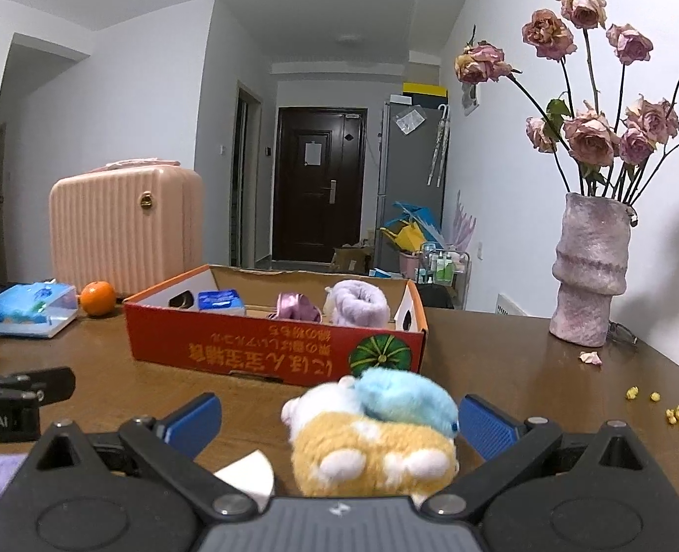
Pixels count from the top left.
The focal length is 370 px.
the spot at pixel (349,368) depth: 0.346 m
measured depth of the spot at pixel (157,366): 0.375 m
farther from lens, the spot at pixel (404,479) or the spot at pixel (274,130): the spot at pixel (274,130)
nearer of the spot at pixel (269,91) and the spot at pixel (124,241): the spot at pixel (124,241)
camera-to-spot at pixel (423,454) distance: 0.191 m
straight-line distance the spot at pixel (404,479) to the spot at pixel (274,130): 5.062 m
